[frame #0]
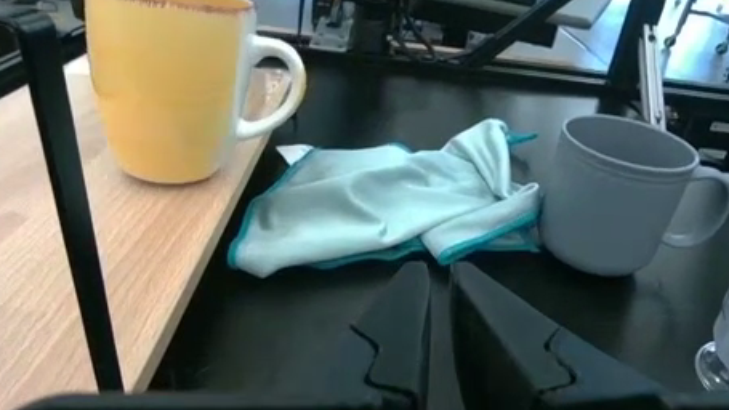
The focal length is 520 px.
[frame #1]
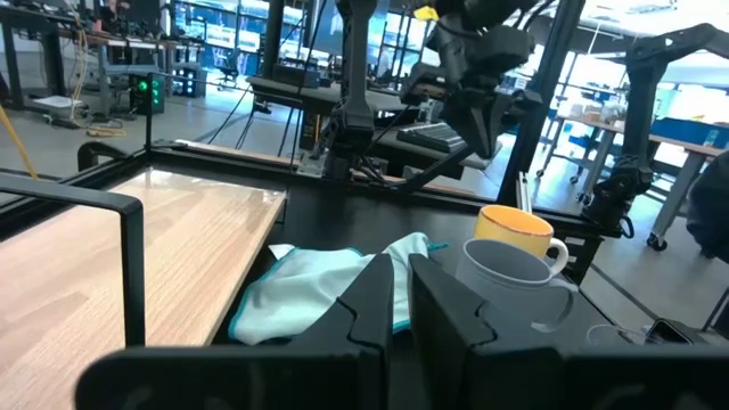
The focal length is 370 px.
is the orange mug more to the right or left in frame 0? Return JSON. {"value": "left"}
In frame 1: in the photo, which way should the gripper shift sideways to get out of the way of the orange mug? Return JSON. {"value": "left"}
